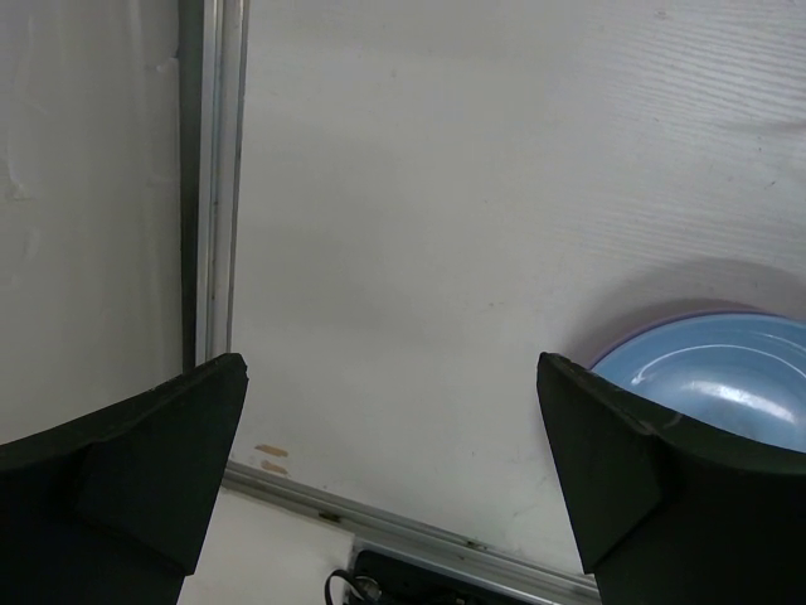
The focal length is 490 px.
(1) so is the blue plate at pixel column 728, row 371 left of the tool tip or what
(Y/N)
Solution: N
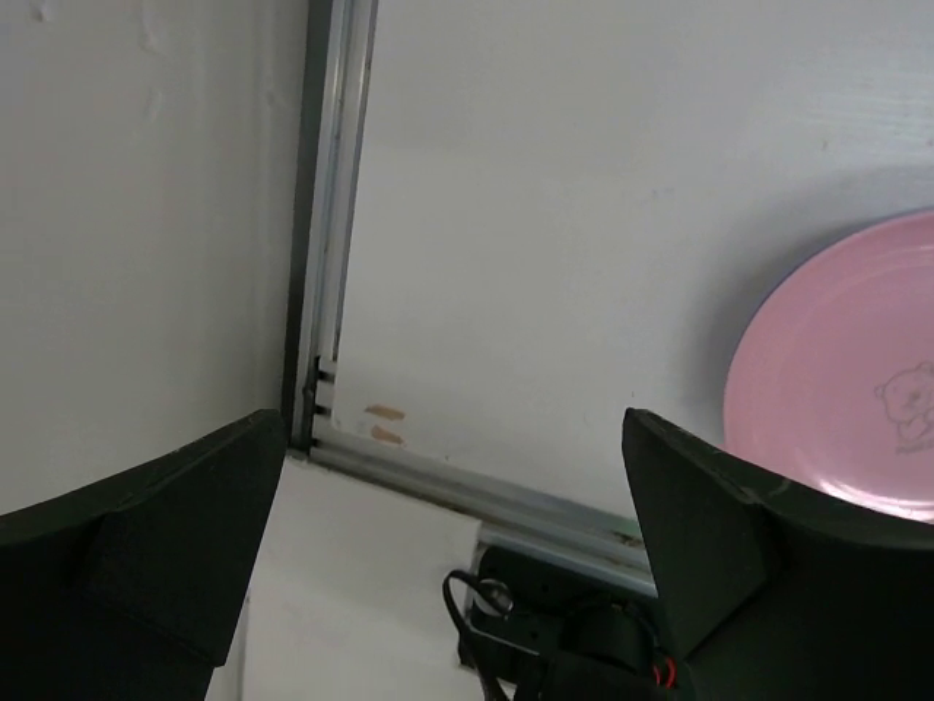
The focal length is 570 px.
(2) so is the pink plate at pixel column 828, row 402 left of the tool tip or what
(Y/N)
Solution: N
